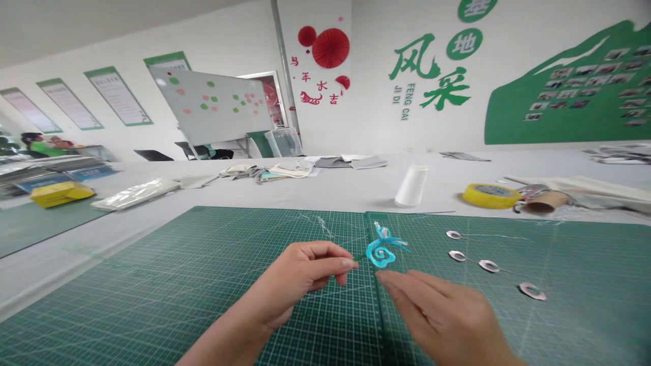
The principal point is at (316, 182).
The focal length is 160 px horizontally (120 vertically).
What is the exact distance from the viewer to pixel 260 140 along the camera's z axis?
2465 mm

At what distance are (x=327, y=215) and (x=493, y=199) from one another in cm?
50.0

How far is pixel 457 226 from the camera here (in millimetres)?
397

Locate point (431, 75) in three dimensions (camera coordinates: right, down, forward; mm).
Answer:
(1593, -1957, 2178)

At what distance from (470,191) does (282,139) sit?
2423 millimetres

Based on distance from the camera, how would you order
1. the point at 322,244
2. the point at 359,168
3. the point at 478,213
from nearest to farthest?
the point at 322,244 < the point at 478,213 < the point at 359,168

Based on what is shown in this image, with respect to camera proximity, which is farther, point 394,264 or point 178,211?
point 178,211

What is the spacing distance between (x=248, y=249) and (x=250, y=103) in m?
2.867

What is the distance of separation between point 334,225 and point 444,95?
3.309 meters

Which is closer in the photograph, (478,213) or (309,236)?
(309,236)

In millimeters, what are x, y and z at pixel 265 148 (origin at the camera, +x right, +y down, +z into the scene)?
(-819, -708, 2526)

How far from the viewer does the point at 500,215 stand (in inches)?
16.91

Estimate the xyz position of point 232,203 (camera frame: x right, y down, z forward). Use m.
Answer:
(-0.330, 0.108, 0.618)

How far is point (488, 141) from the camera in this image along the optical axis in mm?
2975

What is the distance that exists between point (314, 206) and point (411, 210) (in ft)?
0.973

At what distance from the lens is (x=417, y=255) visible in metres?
0.321

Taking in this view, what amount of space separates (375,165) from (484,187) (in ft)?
1.453

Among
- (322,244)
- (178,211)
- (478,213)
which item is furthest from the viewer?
(178,211)

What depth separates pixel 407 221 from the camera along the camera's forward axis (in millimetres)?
425

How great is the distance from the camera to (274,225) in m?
0.449

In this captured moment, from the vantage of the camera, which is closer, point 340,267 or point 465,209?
point 340,267

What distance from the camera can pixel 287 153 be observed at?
8.505ft

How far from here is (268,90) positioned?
8.612ft
